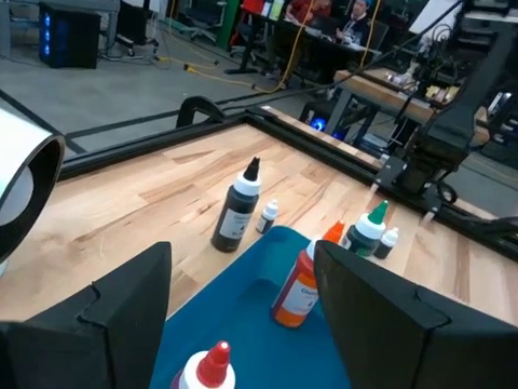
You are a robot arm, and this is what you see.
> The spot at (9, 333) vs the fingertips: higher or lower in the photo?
Lower.
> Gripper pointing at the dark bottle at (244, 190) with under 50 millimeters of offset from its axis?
No.
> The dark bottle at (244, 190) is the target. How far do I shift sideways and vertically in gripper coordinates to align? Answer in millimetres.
21 millimeters to the right and 64 millimeters down.
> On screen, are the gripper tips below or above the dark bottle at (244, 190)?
Below.
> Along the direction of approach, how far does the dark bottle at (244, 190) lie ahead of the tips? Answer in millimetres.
~255 millimeters.
